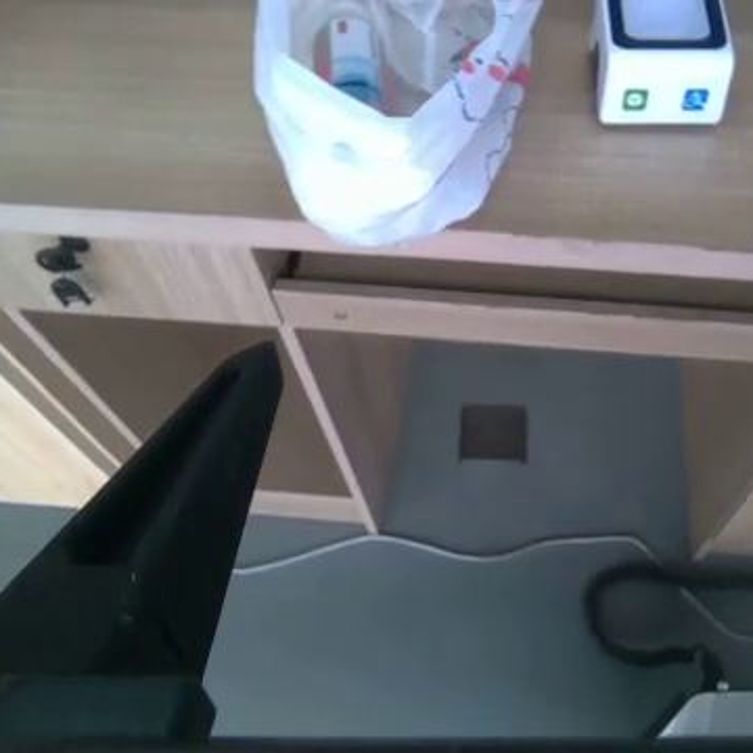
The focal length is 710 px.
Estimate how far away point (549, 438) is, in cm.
121.5
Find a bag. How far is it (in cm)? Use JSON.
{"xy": [392, 137], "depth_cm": 39.4}
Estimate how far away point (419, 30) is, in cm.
61.6
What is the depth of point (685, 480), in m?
1.168
